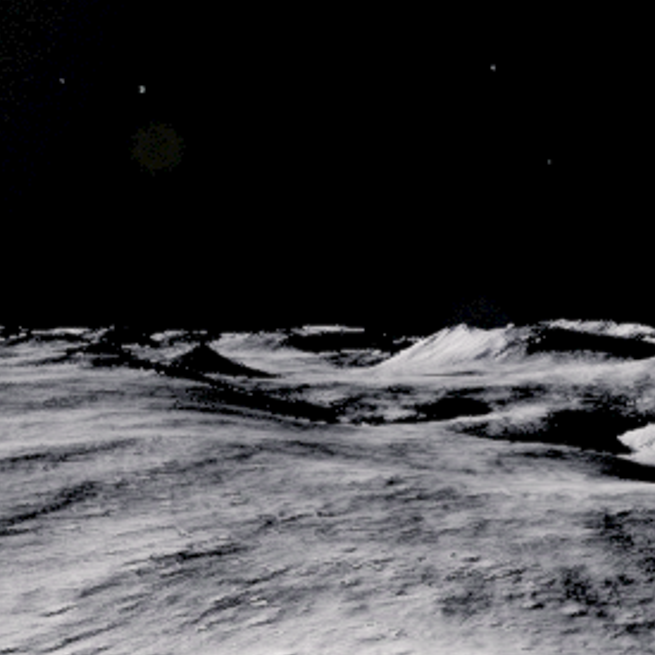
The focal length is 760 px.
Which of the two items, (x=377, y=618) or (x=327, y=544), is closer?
(x=377, y=618)

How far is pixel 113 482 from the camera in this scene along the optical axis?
7160cm

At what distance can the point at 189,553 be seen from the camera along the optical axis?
51968 mm

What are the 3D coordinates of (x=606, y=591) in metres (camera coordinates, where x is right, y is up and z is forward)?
(15.31, -14.53, 45.53)

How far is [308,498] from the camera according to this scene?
65.9 m

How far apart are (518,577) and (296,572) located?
12926mm

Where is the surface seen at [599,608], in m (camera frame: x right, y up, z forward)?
(13.92, -14.42, 42.58)

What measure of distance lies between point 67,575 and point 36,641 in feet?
32.9

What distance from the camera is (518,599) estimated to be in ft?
142

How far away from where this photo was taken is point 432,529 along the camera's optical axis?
5711 centimetres

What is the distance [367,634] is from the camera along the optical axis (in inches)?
1469

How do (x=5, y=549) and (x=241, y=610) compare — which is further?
(x=5, y=549)

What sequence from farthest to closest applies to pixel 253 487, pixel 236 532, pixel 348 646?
pixel 253 487 > pixel 236 532 > pixel 348 646

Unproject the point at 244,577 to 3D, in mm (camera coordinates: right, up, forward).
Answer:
(-5101, -14565, 46965)

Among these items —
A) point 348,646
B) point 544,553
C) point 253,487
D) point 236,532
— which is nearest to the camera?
point 348,646

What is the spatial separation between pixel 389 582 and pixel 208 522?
18.3 meters

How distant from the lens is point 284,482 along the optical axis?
236ft

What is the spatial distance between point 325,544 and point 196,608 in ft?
43.0

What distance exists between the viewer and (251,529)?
5711cm

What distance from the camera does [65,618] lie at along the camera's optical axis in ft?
137

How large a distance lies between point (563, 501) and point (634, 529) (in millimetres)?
9159

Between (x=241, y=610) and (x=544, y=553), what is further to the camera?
(x=544, y=553)

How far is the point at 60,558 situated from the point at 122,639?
1543 cm
